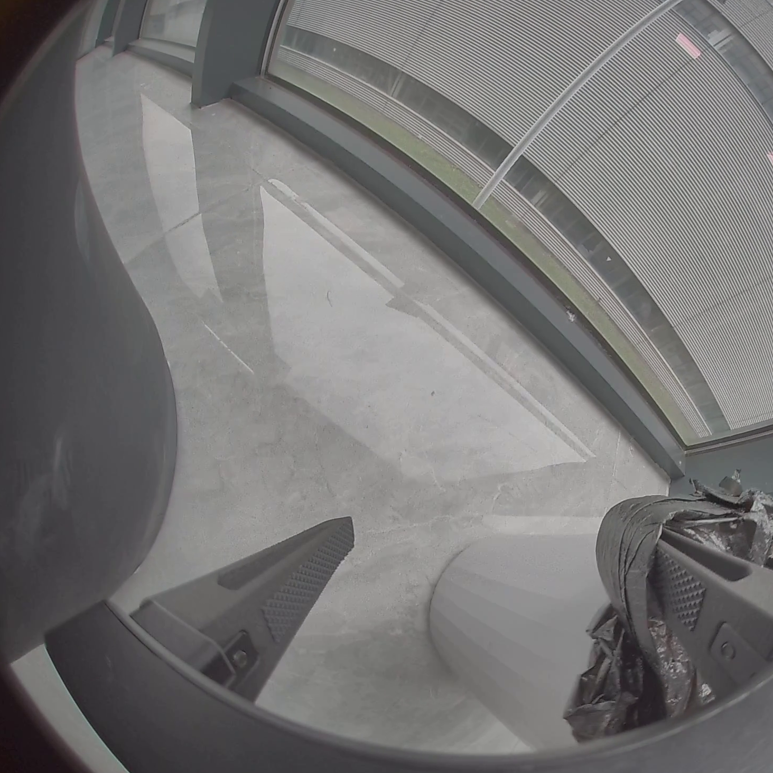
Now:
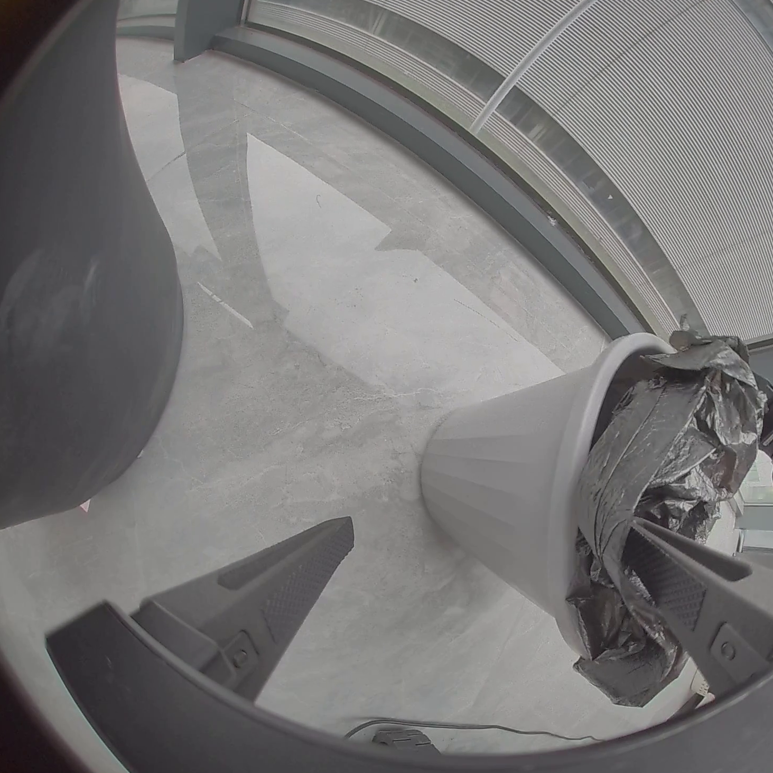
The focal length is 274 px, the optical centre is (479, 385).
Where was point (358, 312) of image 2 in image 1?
[370, 433]
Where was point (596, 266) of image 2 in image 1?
[613, 359]
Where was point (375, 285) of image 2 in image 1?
[390, 400]
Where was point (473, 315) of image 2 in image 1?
[491, 428]
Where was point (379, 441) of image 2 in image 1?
[393, 574]
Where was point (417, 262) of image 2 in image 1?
[434, 371]
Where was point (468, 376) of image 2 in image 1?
[486, 497]
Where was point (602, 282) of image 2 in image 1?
[619, 376]
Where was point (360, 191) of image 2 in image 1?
[375, 286]
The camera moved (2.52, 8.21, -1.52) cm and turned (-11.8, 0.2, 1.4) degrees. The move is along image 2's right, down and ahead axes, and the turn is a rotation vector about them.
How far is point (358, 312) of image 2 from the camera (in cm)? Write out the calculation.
Match in image 1: (370, 433)
Lens distortion: too large to triangulate
Estimated depth ≈ 30.1 cm
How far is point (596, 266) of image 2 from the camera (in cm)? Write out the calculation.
Match in image 1: (613, 359)
Lens distortion: too large to triangulate
Estimated depth ≈ 51.6 cm
